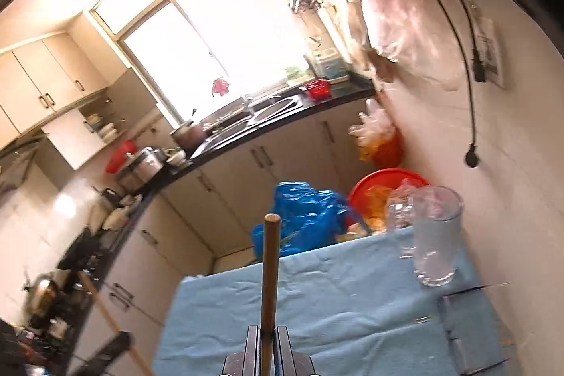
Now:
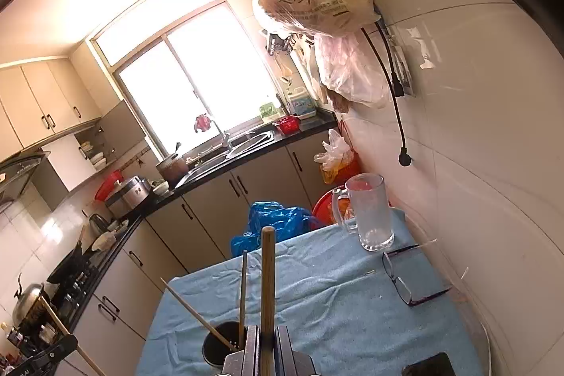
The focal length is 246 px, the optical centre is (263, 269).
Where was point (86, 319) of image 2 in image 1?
[98, 307]
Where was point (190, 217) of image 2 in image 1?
[209, 189]
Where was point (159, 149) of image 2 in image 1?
[174, 115]
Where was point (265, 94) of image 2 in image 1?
[292, 55]
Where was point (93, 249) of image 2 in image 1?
[104, 227]
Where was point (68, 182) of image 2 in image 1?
[74, 161]
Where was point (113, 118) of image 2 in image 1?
[121, 86]
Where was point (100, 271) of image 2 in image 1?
[112, 253]
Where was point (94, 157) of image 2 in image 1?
[102, 129]
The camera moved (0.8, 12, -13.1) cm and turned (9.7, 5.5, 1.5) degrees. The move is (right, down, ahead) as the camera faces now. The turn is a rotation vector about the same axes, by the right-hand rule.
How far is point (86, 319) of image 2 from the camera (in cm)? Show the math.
In image 1: (98, 307)
Lens distortion: too large to triangulate
Depth ≈ 94.9 cm
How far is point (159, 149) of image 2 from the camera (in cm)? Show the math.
In image 1: (174, 115)
Lens distortion: too large to triangulate
Depth ≈ 182.6 cm
